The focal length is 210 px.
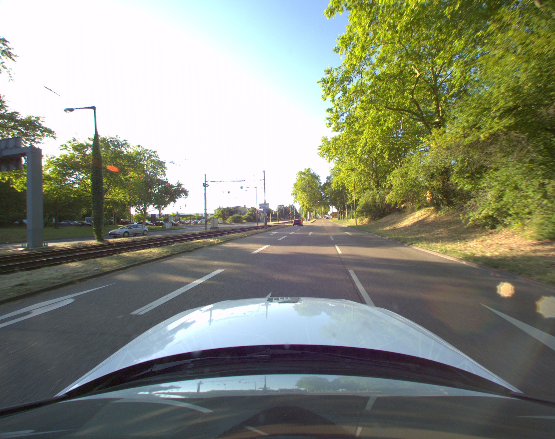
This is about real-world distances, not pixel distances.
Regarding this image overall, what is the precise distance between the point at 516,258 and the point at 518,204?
13.8 feet

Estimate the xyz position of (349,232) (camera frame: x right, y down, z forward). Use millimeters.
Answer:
(7385, 1465, 22449)

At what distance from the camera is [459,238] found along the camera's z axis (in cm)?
1035

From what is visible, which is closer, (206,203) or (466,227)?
(466,227)

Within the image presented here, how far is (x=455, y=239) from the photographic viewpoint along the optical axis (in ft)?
34.2

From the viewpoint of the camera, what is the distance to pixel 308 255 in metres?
8.52

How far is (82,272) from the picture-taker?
557cm

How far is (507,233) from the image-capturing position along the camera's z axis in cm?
894

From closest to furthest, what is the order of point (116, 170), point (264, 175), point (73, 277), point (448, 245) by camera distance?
point (73, 277)
point (448, 245)
point (264, 175)
point (116, 170)

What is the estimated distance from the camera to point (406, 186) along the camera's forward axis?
57.5 ft

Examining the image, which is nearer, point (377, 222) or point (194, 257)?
point (194, 257)

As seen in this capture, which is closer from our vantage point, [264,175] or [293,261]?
[293,261]

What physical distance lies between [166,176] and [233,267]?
61.6 meters

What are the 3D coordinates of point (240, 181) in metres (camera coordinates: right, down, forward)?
(-5.85, -5.21, 29.42)

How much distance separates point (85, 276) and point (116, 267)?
3.12 ft

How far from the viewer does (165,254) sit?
861 centimetres

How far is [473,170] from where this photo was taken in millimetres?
15088

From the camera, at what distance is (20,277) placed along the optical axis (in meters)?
5.01

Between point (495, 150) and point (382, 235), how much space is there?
8.70 m

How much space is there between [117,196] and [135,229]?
53.1 ft

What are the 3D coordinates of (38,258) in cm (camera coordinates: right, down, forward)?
(-1077, 175, 922)

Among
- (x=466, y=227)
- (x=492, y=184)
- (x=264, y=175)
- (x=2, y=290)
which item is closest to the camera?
(x=2, y=290)

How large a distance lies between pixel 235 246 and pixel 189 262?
420 cm
